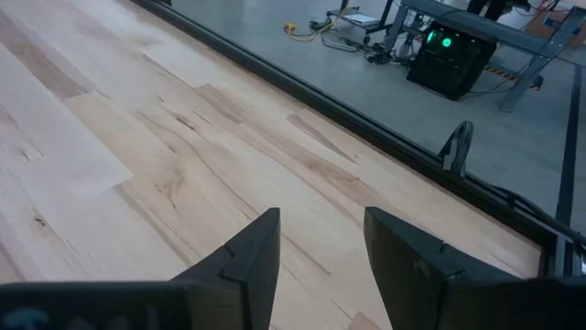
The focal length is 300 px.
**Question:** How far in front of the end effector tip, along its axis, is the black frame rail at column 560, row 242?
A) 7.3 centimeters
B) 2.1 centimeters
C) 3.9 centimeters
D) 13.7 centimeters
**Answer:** D)

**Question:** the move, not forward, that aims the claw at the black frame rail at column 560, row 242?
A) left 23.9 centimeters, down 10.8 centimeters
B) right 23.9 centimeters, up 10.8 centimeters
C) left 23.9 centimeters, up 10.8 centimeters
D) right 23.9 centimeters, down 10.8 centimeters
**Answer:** D)

